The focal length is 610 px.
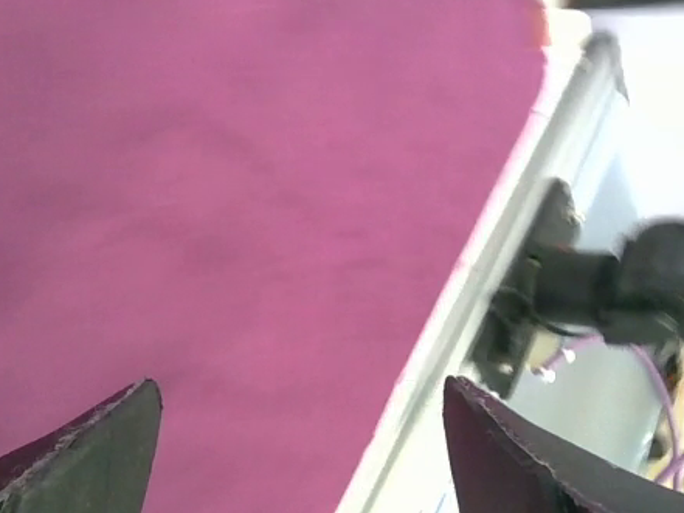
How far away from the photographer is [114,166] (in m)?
0.231

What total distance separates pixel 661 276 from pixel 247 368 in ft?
0.981

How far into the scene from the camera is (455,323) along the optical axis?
440 mm

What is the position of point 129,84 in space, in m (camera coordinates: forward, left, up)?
(0.233, 0.082, 0.066)

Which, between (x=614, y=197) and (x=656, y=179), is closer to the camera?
(x=614, y=197)

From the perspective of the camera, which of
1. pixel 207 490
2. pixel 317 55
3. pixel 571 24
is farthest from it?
pixel 571 24

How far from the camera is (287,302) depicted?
0.999 ft

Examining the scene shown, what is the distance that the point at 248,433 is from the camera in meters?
0.290

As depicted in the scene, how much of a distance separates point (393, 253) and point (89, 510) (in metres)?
0.284

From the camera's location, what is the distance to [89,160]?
0.731 ft

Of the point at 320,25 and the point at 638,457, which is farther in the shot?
the point at 638,457

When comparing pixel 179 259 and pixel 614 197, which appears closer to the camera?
pixel 179 259

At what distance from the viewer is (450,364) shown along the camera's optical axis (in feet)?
1.439

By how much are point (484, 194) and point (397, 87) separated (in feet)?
0.420

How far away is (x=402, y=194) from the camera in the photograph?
373 mm

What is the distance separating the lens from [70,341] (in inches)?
8.69

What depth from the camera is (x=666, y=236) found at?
44.0 cm

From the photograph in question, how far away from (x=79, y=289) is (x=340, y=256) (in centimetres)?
14.7

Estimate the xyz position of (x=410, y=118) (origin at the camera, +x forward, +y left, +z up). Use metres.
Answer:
(0.374, -0.041, 0.084)

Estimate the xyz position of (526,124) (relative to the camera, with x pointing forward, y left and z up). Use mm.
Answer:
(499, -150, 107)

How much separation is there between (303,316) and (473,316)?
0.626ft

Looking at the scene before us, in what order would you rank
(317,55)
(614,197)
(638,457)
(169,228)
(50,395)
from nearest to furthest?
(50,395) < (169,228) < (317,55) < (614,197) < (638,457)

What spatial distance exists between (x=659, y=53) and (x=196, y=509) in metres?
0.618
